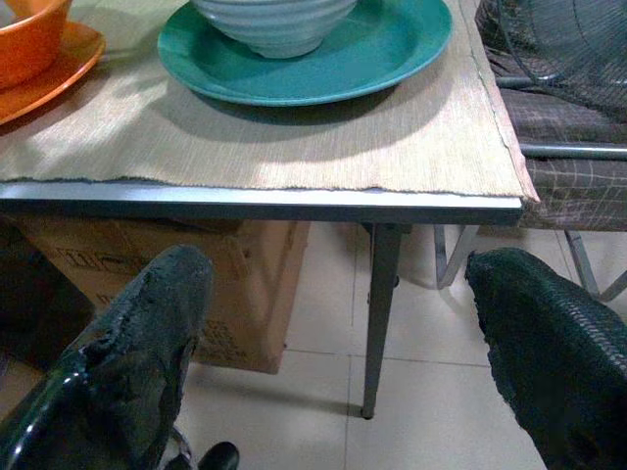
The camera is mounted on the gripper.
distance from camera to the orange bowl located at (x=29, y=29) (mm): 293
depth order the point at (x=409, y=354) vs the point at (x=492, y=309) - farther: point at (x=409, y=354)
farther item, the point at (x=222, y=241) vs the point at (x=50, y=196): point at (x=222, y=241)
